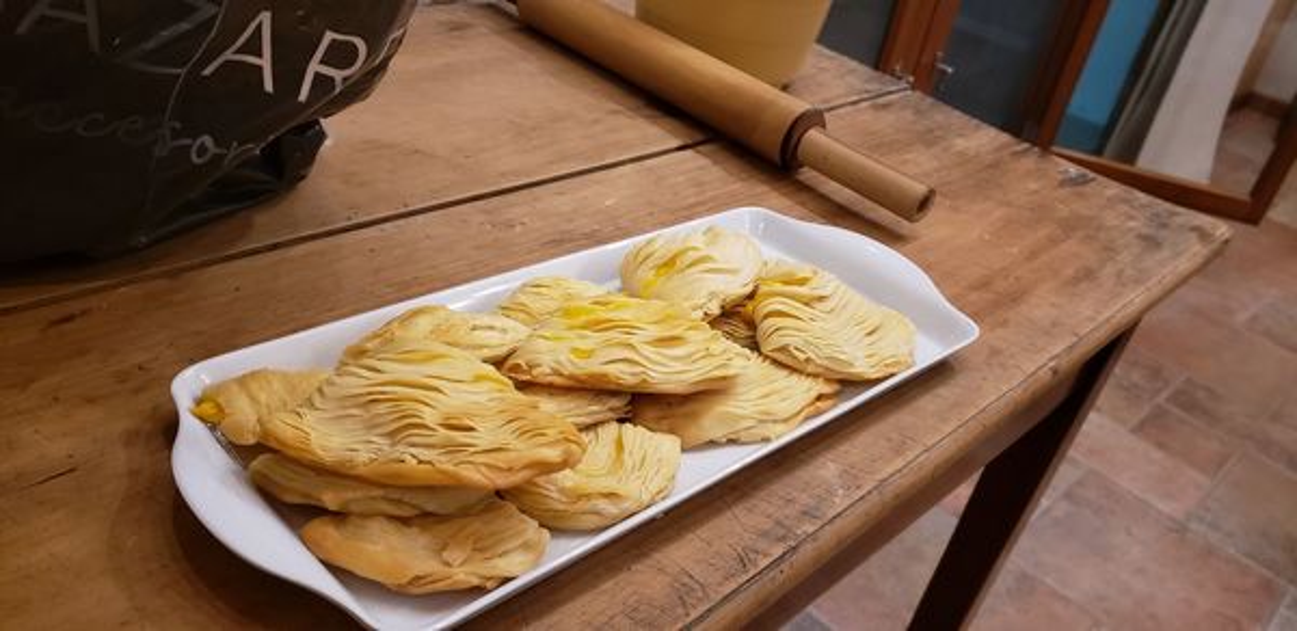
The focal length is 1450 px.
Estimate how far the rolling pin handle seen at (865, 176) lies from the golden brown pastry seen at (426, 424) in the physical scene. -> approx. 343 millimetres
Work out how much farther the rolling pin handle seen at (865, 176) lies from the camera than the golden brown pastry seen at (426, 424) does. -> approx. 257 millimetres
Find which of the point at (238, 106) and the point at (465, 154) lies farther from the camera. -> the point at (465, 154)
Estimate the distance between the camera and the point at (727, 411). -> approx. 585 millimetres
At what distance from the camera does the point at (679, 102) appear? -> approx. 868 millimetres
